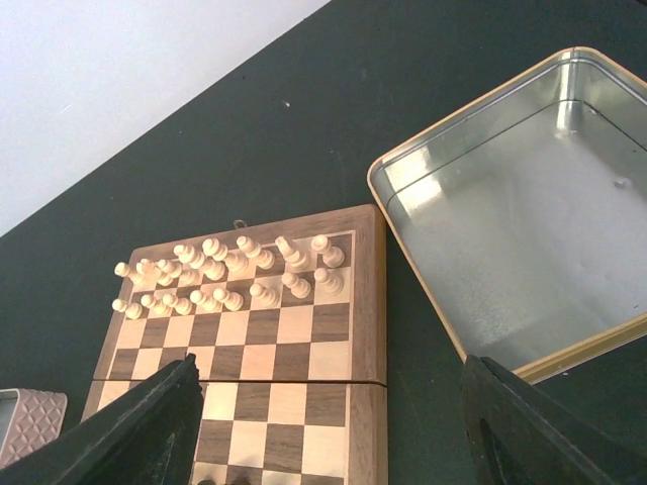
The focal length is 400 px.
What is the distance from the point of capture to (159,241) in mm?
472

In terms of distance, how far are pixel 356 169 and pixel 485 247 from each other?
0.485 feet

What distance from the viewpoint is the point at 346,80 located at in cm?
45.6

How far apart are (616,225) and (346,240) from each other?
19.1 cm

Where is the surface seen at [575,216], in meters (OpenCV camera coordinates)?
(0.184, -0.019, 0.282)

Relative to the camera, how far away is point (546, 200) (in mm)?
295

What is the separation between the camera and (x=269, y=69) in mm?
537

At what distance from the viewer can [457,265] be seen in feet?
0.995

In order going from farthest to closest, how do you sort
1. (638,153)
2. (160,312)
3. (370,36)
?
(370,36) → (160,312) → (638,153)

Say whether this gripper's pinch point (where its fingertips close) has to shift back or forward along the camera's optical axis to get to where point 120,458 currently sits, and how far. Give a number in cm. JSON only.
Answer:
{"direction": "back", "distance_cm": 3.5}

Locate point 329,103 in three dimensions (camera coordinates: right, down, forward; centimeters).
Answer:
(1.1, -16.0, 45.0)

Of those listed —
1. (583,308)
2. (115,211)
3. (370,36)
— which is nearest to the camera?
(583,308)

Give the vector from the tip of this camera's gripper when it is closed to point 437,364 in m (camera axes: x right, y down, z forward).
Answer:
(0.081, 0.052, 0.184)

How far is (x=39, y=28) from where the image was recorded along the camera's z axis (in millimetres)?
489

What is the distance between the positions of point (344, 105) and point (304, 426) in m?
0.327

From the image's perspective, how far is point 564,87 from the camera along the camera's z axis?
30.2 centimetres

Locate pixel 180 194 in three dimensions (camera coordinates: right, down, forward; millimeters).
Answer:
(-174, -62, 496)

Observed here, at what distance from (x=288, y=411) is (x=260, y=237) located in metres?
0.157

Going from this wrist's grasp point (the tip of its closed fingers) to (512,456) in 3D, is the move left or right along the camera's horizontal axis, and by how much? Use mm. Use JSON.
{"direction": "right", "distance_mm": 34}

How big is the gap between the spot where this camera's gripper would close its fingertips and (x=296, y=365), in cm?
21.1

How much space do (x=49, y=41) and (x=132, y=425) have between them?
61.2cm

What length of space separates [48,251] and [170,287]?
31.5cm

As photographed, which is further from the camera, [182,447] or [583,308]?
[583,308]

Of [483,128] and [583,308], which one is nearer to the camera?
[583,308]

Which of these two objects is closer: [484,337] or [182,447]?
[182,447]

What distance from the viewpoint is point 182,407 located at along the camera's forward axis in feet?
0.276

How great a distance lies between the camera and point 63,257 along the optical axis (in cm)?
55.3
